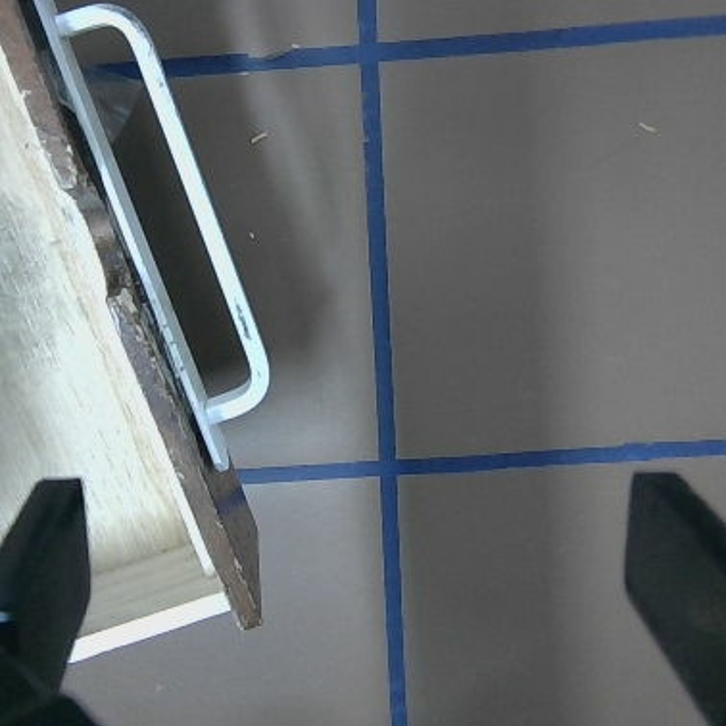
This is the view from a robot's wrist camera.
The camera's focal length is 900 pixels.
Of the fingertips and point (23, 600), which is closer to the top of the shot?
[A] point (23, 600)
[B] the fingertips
[B]
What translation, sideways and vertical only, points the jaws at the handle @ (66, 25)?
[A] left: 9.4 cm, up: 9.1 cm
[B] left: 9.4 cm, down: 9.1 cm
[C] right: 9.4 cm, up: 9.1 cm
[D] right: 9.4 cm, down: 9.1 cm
[A]
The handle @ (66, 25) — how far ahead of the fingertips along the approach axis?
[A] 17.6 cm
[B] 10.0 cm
[A]
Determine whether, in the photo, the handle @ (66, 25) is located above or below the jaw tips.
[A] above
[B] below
[A]
